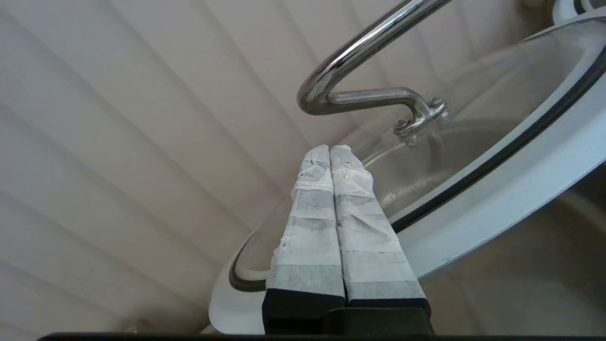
**Question:** Compared with the spot at pixel <497, 285>, is the spot at pixel <234, 180> closer to the camera? Write 1 for yes and 0 for no.
**Answer:** 0

**Question:** From this vantage point, how far off is the spot at pixel <198, 326>? Give it in mm. No need to be exact.
**Answer:** In this image, the depth of the spot at pixel <198, 326> is roughly 499 mm.

**Question:** Which is closest to the camera between the spot at pixel <130, 39> and the spot at pixel <156, 132>?
**Answer:** Comparing how far the spot at pixel <130, 39> and the spot at pixel <156, 132> are from the camera, the nearer is the spot at pixel <130, 39>.

**Question:** What distance is the spot at pixel <456, 282> from the camera at? Give it in mm. No need to be exact.
**Answer:** Measured from the camera, the spot at pixel <456, 282> is 345 mm away.

**Question:** What's the spatial distance between the spot at pixel <156, 132> and the spot at pixel <130, 39>? Give it in mm. No need to be exact.
**Answer:** The spot at pixel <156, 132> and the spot at pixel <130, 39> are 98 mm apart.

**Question:** What is the Euclidean distance between the spot at pixel <15, 265> and the spot at pixel <198, 326>? Give it in mm. No need to be exact.
**Answer:** Measured in 3D, the distance from the spot at pixel <15, 265> to the spot at pixel <198, 326> is 260 mm.

**Question:** Please tell me the depth of the spot at pixel <15, 265> as seen from the camera. Give it in mm. No need to be exact.
**Answer:** The range from the camera to the spot at pixel <15, 265> is 352 mm.

**Question:** Give me the direct distance from the spot at pixel <497, 285> to the spot at pixel <456, 282>. Give it in mm. No need to be exact.
**Answer:** Taking depth into account, the spot at pixel <497, 285> and the spot at pixel <456, 282> are 40 mm apart.

